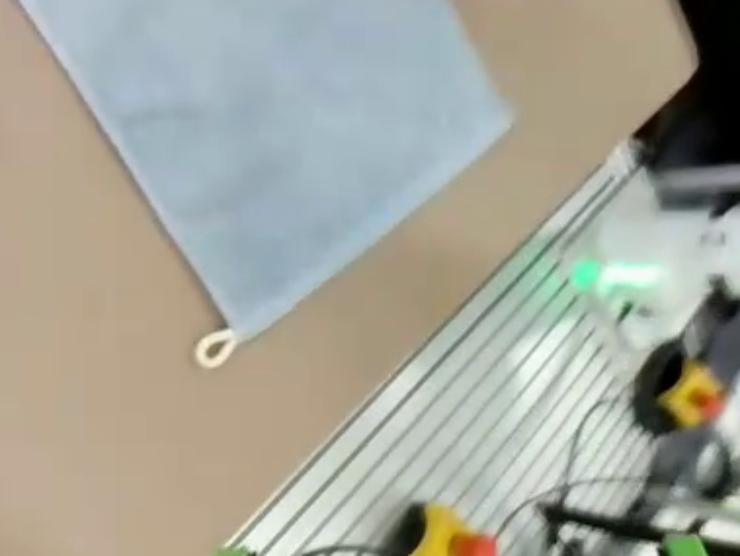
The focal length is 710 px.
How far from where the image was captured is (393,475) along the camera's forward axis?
74.2 cm

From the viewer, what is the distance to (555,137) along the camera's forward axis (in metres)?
0.700

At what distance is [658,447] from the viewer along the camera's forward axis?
1037 millimetres

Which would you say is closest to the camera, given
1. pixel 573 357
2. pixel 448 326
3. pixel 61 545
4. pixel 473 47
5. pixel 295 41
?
pixel 61 545

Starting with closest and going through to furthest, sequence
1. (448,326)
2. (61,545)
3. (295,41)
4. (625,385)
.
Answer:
(61,545)
(295,41)
(448,326)
(625,385)

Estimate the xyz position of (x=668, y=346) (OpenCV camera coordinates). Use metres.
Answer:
(0.453, 0.098, 1.007)

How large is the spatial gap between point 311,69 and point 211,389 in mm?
252

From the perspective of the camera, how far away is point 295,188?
1.732 feet

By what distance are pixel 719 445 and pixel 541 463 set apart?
391 mm

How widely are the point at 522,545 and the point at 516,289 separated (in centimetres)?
33.2

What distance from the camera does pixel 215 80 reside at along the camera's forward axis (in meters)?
0.491

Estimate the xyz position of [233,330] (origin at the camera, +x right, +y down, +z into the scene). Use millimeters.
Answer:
(-97, 36, 493)

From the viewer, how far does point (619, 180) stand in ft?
3.232

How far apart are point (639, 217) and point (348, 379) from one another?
0.555m

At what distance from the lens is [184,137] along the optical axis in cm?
47.6

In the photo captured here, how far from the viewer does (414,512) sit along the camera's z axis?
0.757 m

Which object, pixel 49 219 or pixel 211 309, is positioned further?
pixel 211 309

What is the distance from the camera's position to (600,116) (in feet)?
2.448

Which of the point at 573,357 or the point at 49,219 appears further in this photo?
the point at 573,357

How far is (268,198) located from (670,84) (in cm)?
59.5

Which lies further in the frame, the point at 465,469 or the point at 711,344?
the point at 711,344

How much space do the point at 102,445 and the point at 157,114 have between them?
0.223 meters

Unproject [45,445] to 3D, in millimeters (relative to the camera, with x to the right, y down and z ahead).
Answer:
(-210, 101, 414)
